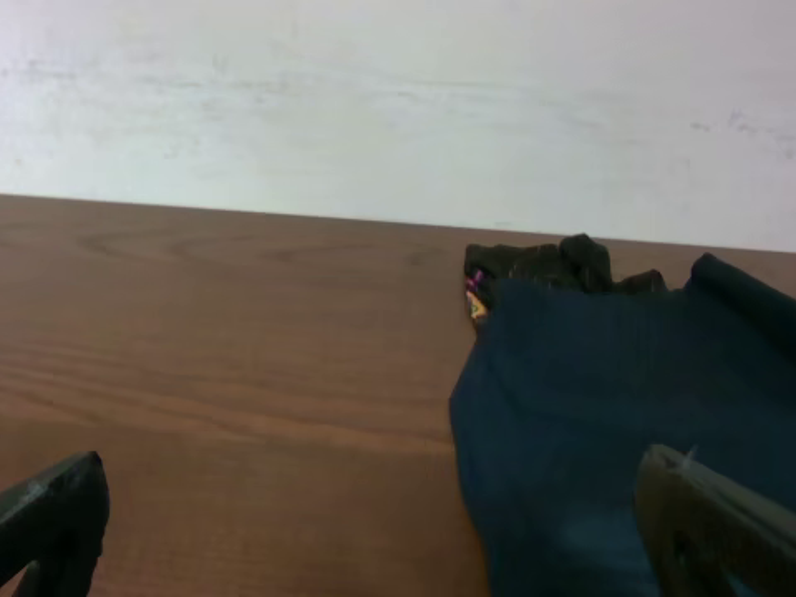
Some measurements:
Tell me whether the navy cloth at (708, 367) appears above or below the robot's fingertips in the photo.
The navy cloth at (708, 367) appears above the robot's fingertips in the photo.
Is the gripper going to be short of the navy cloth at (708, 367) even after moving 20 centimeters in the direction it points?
yep
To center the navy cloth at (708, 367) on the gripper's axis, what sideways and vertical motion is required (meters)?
Move 0.241 meters to the right and 0.132 meters down.
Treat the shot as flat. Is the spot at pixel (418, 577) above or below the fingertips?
In the shot, the spot at pixel (418, 577) is below the fingertips.
